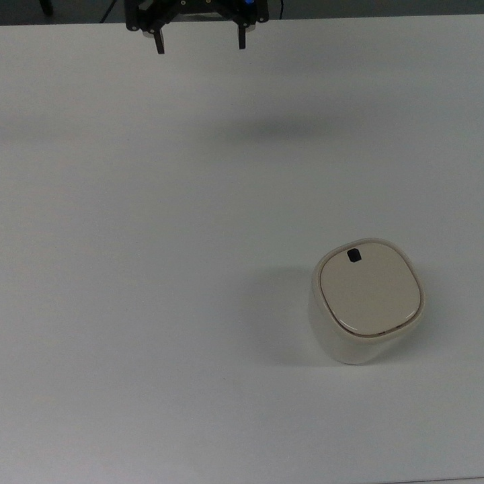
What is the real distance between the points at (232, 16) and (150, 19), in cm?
8.8
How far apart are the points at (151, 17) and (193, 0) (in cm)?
6.0
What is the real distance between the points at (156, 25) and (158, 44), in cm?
3.3
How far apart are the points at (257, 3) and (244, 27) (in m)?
0.039
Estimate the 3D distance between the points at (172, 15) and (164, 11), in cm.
0.9
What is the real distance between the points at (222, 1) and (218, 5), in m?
0.008
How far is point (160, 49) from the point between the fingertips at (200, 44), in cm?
4.7
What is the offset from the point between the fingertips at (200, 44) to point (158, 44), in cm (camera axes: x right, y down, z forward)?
-4.5, 0.8, -2.2
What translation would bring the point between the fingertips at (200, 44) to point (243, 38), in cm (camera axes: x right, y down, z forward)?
5.0, -0.2, -1.2
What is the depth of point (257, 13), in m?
0.639
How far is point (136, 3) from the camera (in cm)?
61.0
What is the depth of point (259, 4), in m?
0.627
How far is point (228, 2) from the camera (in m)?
0.638
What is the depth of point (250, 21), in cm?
65.7
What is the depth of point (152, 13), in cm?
65.0
